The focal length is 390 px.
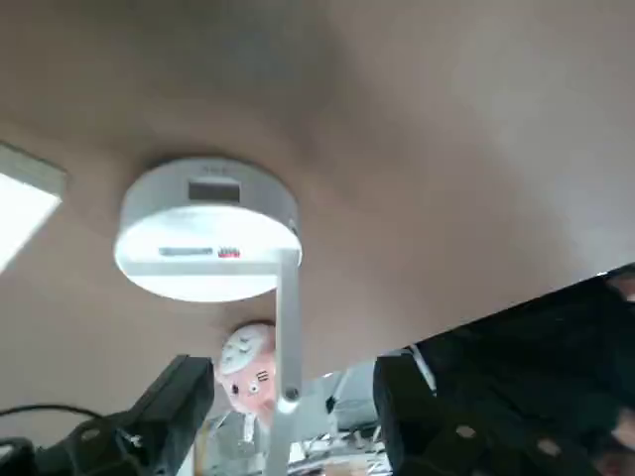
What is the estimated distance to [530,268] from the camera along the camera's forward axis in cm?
41.7

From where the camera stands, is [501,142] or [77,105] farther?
[501,142]

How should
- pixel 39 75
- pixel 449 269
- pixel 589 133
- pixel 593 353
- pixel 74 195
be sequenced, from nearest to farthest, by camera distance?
pixel 39 75 → pixel 74 195 → pixel 589 133 → pixel 449 269 → pixel 593 353

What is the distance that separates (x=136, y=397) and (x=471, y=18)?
642mm

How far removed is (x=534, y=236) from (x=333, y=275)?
0.637 feet

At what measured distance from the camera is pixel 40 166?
207mm

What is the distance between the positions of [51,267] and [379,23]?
0.285 m

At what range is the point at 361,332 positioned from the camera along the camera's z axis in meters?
0.502

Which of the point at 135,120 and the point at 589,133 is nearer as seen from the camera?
the point at 135,120

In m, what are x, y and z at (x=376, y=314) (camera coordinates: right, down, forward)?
(0.067, 0.087, 0.462)

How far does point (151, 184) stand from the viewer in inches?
8.61

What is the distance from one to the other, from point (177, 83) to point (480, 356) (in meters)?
0.792

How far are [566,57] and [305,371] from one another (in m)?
0.529

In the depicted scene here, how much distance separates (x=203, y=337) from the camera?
0.441 m

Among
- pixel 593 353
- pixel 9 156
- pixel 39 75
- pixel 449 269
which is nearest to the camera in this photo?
pixel 39 75

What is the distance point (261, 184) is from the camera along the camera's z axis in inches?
9.08

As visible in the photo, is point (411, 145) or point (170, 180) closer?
point (170, 180)

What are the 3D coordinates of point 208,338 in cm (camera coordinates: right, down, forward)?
(-12.9, 11.2, 44.3)

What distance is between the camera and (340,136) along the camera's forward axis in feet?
0.749

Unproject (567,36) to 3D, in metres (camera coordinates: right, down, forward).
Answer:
(0.127, -0.106, 0.196)

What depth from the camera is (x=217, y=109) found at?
0.659ft

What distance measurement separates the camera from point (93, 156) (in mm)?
213

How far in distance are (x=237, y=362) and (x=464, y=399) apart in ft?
1.906
